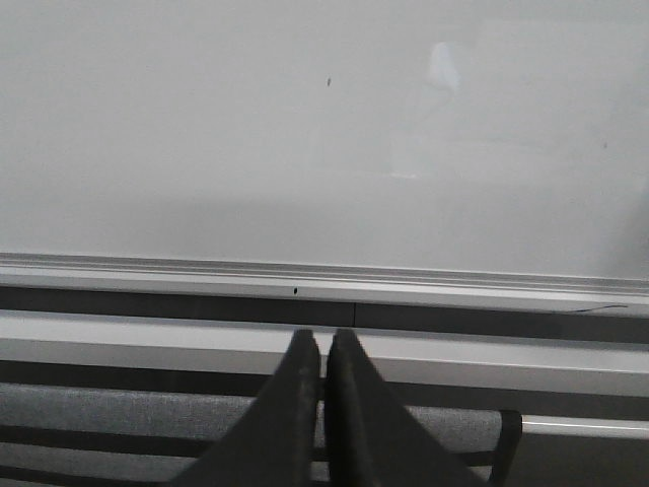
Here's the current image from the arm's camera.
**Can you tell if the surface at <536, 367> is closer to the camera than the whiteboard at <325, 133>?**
Nope

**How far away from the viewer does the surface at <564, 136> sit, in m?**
0.176

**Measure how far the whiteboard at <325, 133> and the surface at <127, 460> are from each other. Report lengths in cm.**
25.3

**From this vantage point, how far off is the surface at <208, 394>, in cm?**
27.5

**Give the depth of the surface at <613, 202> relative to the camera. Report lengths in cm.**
19.0

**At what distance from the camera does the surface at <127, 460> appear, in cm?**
31.2

